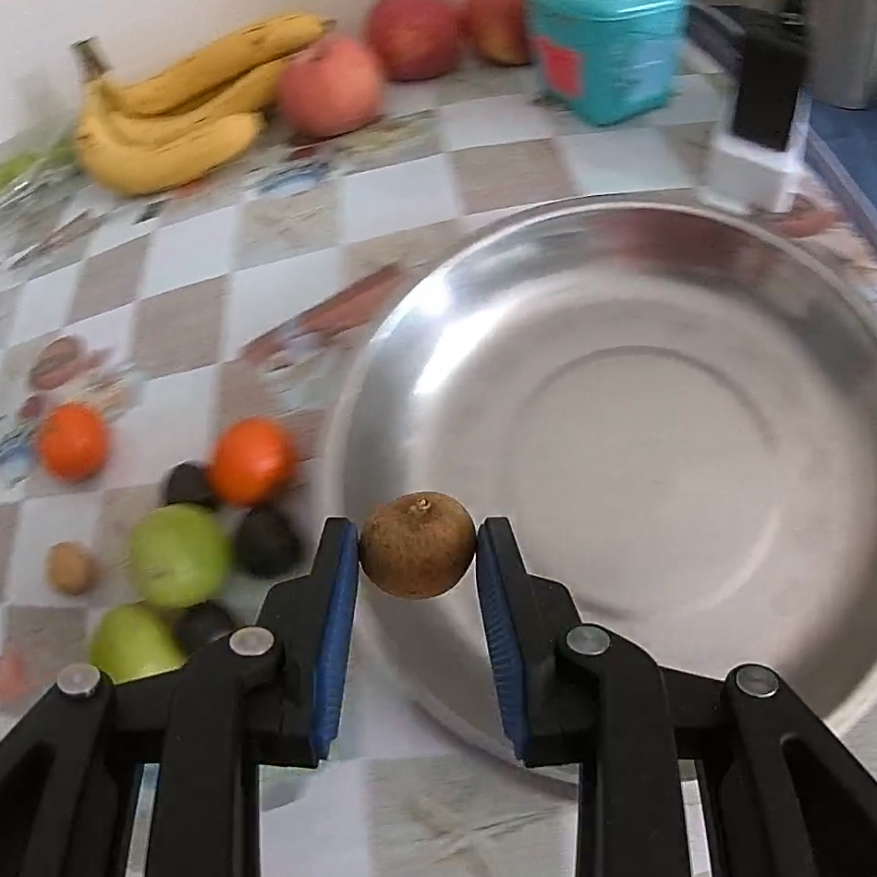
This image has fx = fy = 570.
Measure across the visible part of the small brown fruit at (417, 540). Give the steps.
Actual span ≈ 2.4 cm
Opposite edges: (417, 493), (417, 600)
Span in the image = 600 - 493 = 107 px
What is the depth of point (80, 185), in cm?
44.1
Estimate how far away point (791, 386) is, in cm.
20.0
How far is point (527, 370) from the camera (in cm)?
23.4
